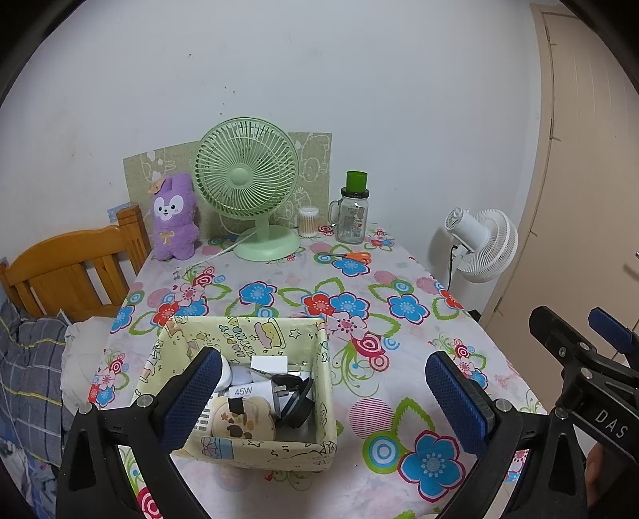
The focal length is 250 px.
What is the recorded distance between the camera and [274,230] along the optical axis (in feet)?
2.145

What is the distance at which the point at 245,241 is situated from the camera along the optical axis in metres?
0.595

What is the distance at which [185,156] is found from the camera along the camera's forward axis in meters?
0.516

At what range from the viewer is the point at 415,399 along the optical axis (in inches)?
11.35

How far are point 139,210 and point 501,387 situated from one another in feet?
3.010

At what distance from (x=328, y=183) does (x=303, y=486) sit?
2.305 feet

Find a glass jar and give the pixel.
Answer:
(352, 215)

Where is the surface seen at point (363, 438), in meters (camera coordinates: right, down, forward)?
(0.050, 0.191, 0.245)

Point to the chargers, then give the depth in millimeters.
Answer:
(260, 389), 261 millimeters

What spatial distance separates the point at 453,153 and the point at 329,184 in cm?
48.6

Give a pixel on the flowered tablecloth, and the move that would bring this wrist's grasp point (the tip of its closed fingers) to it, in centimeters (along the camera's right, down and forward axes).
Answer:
[360, 279], offset (8.1, -3.4, 38.3)

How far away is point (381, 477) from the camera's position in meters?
0.202

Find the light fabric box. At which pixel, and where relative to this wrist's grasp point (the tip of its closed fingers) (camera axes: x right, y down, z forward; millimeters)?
[240, 383], offset (-101, 95, 142)

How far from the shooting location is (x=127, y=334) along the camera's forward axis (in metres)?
0.345

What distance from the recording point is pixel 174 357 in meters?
0.253

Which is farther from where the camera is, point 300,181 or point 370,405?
point 300,181

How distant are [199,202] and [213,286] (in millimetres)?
285

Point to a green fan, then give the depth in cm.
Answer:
(248,179), 41.2 cm

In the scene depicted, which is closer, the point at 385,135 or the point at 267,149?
the point at 267,149

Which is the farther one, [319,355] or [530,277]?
[530,277]

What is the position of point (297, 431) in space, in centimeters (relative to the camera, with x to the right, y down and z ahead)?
(-2.9, 17.9, 24.8)

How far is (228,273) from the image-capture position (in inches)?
20.37
